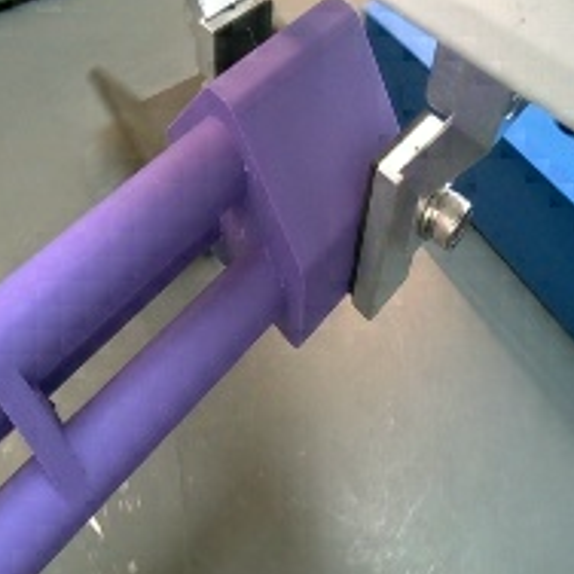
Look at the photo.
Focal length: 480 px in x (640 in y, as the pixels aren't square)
camera-to-point at (123, 35) minus camera-to-point at (450, 126)? 28.3cm
Could you check which is nearer to the camera, the point at (535, 135) or the point at (126, 395)? the point at (126, 395)
How far is the point at (535, 135) away from the point at (123, 35)? 31.3cm
